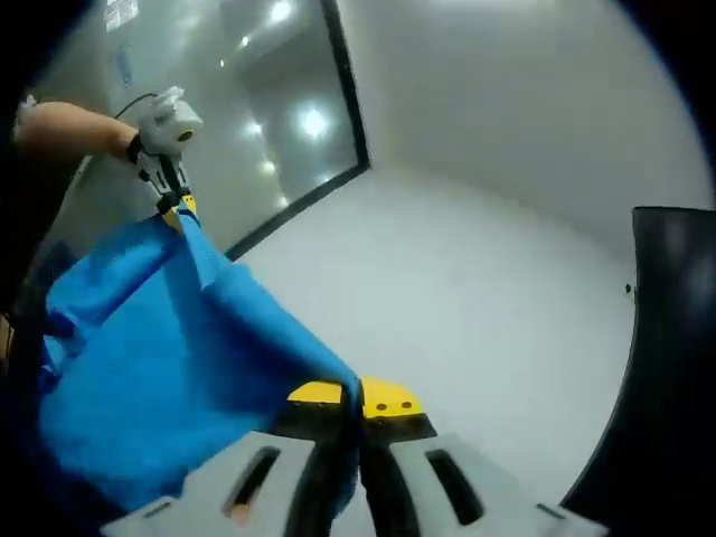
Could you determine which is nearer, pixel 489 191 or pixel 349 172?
pixel 489 191

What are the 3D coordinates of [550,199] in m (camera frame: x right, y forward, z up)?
(0.947, 0.824, 0.331)

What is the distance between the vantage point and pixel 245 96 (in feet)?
2.429

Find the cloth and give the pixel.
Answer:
(145,369)

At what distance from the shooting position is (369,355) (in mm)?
669

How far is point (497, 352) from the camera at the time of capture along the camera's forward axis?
0.584m

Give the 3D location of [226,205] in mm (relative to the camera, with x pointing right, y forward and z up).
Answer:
(-598, 947, 288)

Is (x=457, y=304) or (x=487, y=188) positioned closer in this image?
(x=457, y=304)

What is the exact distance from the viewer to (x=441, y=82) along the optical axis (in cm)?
82.7

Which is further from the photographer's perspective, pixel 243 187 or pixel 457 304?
pixel 243 187

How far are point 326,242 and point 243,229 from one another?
438mm

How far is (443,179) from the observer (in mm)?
1227

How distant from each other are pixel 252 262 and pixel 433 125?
116.1 centimetres

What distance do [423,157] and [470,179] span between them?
1.015 feet

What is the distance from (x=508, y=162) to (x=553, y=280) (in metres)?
0.598

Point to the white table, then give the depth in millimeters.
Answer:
(469, 290), 749 millimeters

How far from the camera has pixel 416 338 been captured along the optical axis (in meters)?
0.677

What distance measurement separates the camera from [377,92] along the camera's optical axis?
107.8 centimetres

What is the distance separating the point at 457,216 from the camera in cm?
100.5
